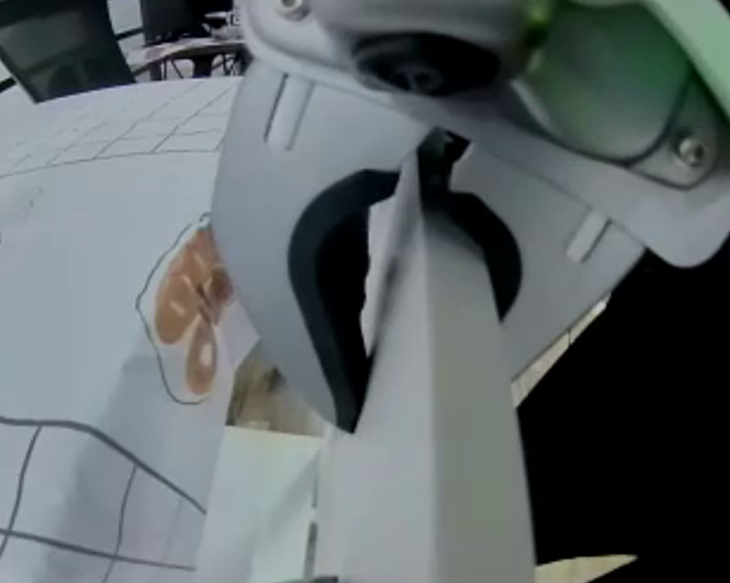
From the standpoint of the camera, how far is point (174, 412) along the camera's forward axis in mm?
198

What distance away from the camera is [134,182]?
0.950 ft

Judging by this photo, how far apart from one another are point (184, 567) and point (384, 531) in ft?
0.737

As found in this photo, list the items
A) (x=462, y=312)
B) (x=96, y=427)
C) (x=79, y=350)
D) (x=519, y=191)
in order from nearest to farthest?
(x=519, y=191), (x=462, y=312), (x=96, y=427), (x=79, y=350)

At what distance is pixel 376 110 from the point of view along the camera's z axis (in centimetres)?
7.1

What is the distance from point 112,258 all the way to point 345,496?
207 millimetres

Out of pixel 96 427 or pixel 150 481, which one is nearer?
pixel 96 427

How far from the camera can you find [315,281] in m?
0.092

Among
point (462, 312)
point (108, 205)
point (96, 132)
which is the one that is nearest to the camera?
point (462, 312)

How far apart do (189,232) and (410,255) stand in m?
0.176

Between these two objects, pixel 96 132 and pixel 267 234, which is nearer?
pixel 267 234

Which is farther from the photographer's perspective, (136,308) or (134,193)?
(134,193)

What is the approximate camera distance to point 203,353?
241mm

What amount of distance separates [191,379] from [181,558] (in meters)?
0.131

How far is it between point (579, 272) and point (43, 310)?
10.08 inches

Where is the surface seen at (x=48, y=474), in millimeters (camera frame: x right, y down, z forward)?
(-134, 66, 107)

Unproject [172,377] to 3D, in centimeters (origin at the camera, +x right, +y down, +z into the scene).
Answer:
(-11.6, 4.6, 19.7)

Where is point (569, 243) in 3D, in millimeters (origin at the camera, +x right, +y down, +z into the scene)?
(46, -13, 79)

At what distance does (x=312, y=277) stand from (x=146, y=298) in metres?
0.144

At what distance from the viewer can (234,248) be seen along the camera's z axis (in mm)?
90

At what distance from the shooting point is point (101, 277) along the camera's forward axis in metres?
0.197

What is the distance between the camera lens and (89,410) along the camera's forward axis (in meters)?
0.132

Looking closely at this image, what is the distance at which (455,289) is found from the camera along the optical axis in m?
0.104
